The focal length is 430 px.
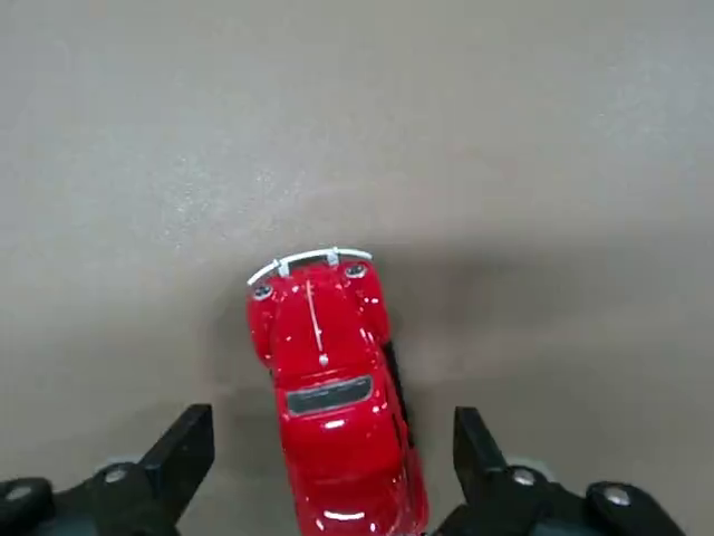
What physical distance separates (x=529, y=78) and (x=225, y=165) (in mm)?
112

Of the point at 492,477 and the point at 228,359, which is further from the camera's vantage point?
the point at 228,359

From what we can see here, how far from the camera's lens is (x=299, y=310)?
132 mm

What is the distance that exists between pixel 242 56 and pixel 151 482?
0.441 ft

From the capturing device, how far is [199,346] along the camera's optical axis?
158 millimetres

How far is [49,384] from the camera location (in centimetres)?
15.8

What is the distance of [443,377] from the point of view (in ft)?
0.529

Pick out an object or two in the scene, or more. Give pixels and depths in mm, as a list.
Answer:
- car (331, 404): 125 mm

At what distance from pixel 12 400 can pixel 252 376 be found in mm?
89

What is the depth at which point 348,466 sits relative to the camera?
125 millimetres

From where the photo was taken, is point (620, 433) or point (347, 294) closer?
point (347, 294)

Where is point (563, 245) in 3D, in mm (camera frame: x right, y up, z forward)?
(75, 11, 158)

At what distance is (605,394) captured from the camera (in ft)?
0.536

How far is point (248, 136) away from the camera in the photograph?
0.152 metres

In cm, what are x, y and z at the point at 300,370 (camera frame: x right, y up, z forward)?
(-1.7, -2.8, 12.7)

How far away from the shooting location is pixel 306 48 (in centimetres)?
15.0

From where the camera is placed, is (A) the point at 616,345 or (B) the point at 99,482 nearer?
(B) the point at 99,482

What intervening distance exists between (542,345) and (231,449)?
0.123 meters
